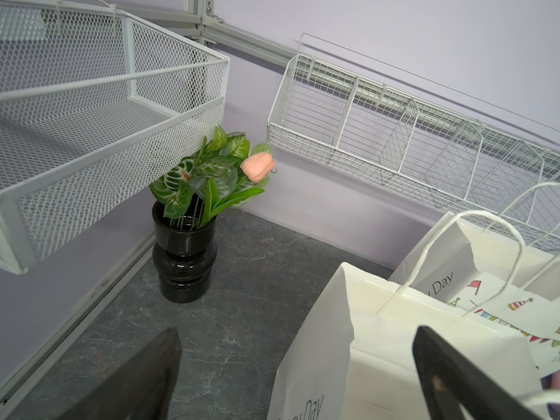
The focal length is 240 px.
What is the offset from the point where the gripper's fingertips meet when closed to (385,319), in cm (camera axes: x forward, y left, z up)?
(17.7, -11.9, -7.1)

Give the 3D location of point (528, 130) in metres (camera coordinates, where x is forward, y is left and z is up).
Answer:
(0.429, -0.483, 0.145)

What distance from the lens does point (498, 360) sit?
0.820 feet

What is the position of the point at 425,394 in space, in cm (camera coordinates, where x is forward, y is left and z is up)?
(8.4, -5.3, -6.3)

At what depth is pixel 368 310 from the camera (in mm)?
273

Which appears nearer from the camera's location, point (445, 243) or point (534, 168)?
point (445, 243)

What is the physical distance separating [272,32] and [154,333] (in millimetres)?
558

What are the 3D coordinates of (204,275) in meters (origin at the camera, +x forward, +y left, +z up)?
(0.443, 0.137, -0.113)

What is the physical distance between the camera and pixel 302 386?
24.4 centimetres

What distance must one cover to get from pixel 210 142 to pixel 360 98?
1.087 ft

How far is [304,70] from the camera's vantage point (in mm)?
469

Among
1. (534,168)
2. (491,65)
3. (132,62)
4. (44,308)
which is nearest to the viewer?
(132,62)

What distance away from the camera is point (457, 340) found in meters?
0.263

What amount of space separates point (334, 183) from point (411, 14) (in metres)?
0.338

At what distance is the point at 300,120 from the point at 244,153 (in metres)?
0.210

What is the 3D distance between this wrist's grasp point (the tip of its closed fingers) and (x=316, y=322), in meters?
0.188

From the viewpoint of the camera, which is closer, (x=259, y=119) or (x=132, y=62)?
(x=132, y=62)

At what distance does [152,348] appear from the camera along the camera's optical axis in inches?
3.33

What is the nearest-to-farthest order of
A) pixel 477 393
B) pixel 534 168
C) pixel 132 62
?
pixel 477 393 < pixel 132 62 < pixel 534 168

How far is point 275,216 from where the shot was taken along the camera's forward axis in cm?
69.1

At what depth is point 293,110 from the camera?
0.523 meters

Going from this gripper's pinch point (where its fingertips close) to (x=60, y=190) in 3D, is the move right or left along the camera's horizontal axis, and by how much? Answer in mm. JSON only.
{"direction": "left", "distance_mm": 146}

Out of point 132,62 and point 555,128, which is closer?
point 132,62

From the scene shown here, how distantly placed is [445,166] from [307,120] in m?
0.317

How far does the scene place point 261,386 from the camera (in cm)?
38.2

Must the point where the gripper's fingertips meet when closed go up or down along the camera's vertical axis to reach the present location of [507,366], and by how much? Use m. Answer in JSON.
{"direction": "down", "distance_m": 0.106}

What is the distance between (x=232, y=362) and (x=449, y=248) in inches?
15.71
